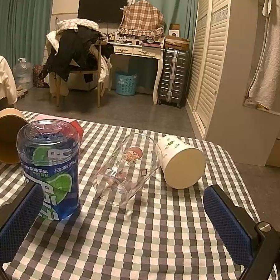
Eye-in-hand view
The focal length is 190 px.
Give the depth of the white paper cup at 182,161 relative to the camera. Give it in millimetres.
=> ~282 mm.
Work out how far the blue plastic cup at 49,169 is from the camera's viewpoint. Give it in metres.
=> ~0.171 m.
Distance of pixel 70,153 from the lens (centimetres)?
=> ~18.7 cm.
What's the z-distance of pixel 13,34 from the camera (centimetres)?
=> ~259.5 cm.
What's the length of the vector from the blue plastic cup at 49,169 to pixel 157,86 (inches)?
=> ~90.5 in.
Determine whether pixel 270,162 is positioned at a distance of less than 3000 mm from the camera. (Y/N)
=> Y.
